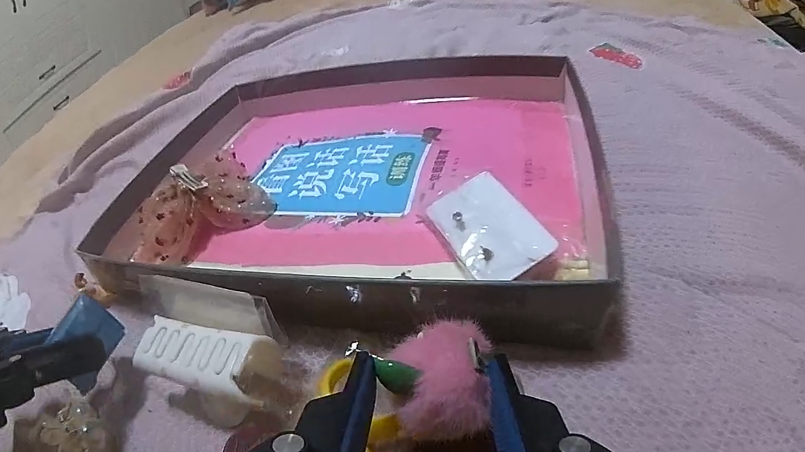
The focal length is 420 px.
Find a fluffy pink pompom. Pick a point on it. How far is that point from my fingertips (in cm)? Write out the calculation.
Where the fingertips would meet: pixel (434, 378), depth ~ 12.9 cm
Fluffy pink pompom: pixel (451, 400), depth ~ 12.6 cm
Forward = object depth - fingertip depth = 12.6 - 12.9 = -0.3 cm
Right of the fingertips ~ 0.5 cm
Down from the fingertips ~ 0.6 cm
Distance = sqrt(forward**2 + right**2 + down**2) = sqrt((-0.3)**2 + 0.5**2 + 0.6**2) = 0.8 cm
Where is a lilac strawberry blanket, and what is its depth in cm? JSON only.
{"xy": [782, 349], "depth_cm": 13.2}
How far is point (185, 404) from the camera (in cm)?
16.6
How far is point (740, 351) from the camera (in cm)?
13.8
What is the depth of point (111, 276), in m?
0.199
